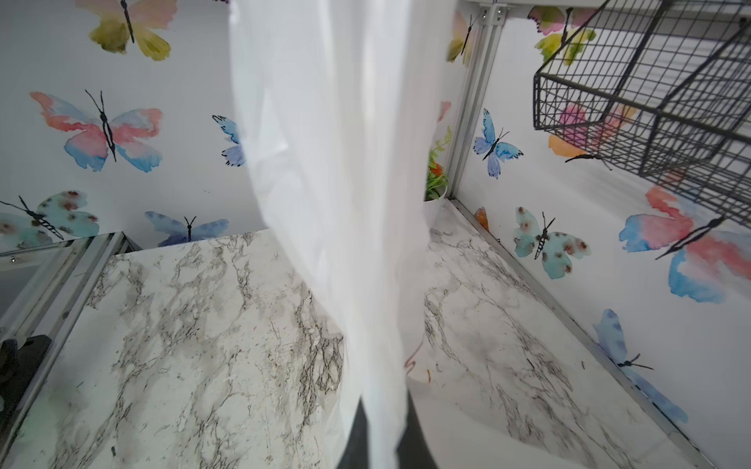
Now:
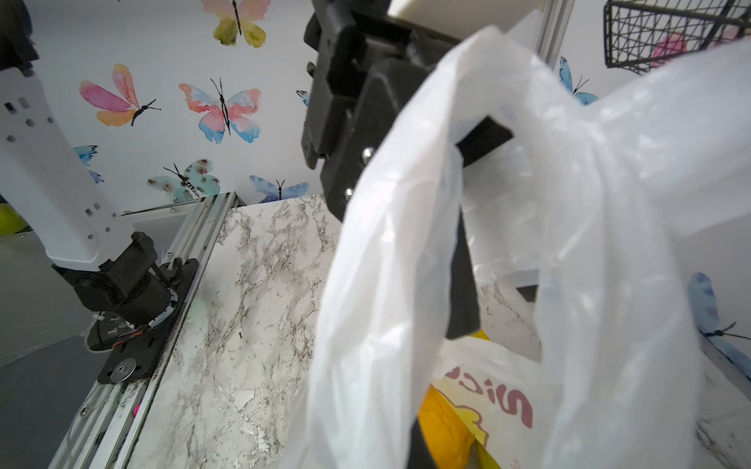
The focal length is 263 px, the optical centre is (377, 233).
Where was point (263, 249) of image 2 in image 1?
[159, 311]
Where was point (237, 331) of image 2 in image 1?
[108, 446]
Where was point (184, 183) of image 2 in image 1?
[38, 222]
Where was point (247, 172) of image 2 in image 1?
[142, 209]
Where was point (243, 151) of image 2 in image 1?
[135, 183]
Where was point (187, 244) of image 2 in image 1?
[34, 312]
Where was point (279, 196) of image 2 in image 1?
[188, 236]
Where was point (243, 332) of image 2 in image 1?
[118, 446]
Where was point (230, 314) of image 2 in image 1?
[100, 417]
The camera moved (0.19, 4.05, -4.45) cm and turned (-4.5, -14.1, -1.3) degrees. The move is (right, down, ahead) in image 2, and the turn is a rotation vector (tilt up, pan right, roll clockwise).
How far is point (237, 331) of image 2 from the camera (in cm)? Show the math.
Match in image 1: (108, 446)
Lens distortion: small, but non-square pixels can throw off triangulation
Depth by eye ≈ 40.1 cm
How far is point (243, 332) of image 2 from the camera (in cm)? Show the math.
Match in image 1: (118, 446)
Lens distortion: small, but non-square pixels can throw off triangulation
Depth by eye ≈ 39.9 cm
